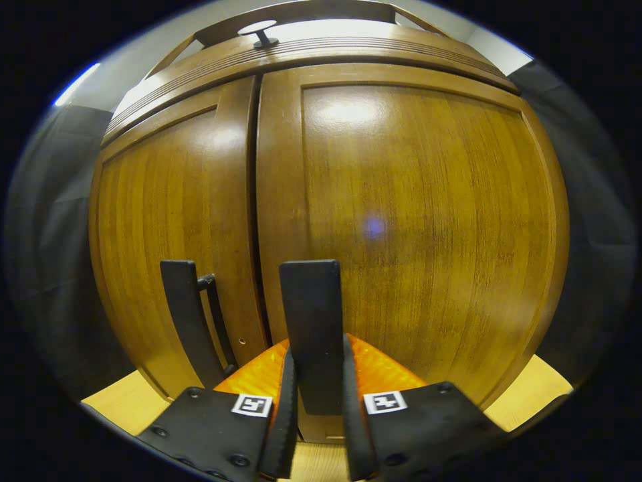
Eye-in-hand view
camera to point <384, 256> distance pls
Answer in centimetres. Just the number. 13
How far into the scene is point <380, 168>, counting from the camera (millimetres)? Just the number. 126
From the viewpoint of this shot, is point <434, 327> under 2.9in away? No
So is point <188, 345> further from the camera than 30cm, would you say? No
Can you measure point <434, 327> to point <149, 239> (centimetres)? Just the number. 25
